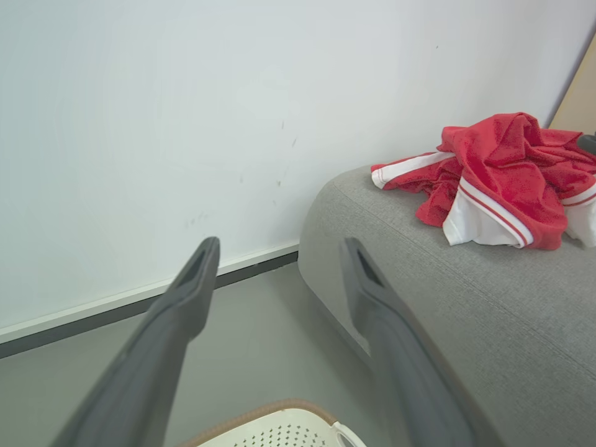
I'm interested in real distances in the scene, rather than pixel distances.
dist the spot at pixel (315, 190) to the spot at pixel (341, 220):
25.1 centimetres.
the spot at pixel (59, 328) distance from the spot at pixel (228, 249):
38.0 centimetres.
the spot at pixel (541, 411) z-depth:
31.9 centimetres.
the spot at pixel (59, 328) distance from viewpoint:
55.6 centimetres.
